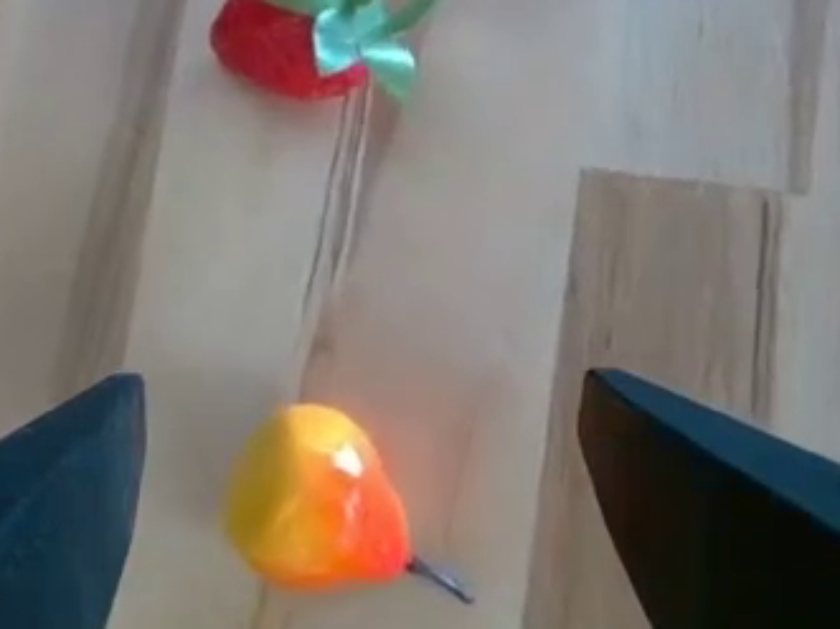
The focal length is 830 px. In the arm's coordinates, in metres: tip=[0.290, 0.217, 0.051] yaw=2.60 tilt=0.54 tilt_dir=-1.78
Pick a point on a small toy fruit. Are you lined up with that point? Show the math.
Small toy fruit: pixel (315, 503)
Going straight down, the gripper lands at: (407, 393)
Offset right in the image ≈ -0.014 m
Offset up in the image ≈ -0.018 m
Image right, in the arm's axes = (cos(yaw), sin(yaw)) = (cos(2.60), sin(2.60)) = (-0.857, 0.516)
Image up, in the arm's axes = (-sin(yaw), cos(yaw)) = (-0.516, -0.857)
Move = offset right * image right + offset up * image up = -0.014 * (-0.857, 0.516) + (-0.018) * (-0.516, -0.857) = (0.021, 0.008) m
Target = tip + move = (0.290, 0.217) + (0.021, 0.008) = (0.311, 0.225) m
Length of the move = sqrt(0.021^2 + 0.008^2) = 0.022 m
Lined up (within 0.02 m)? 0.022 >= 0.02, so no
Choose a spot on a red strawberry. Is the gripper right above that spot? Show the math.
Red strawberry: pixel (260, 31)
Going straight down, the gripper lands at: (407, 393)
Offset right in the image ≈ -0.024 m
Offset up in the image ≈ 0.066 m
Image right, in the arm's axes = (cos(yaw), sin(yaw)) = (cos(2.60), sin(2.60)) = (-0.857, 0.516)
Image up, in the arm's axes = (-sin(yaw), cos(yaw)) = (-0.516, -0.857)
Move = offset right * image right + offset up * image up = -0.024 * (-0.857, 0.516) + 0.066 * (-0.516, -0.857) = (-0.013, -0.069) m
Target = tip + move = (0.290, 0.217) + (-0.013, -0.069) = (0.277, 0.148) m
Length of the move = sqrt((-0.013)^2 + (-0.069)^2) = 0.070 m
Lined up (within 0.02 m)? 0.070 >= 0.02, so no
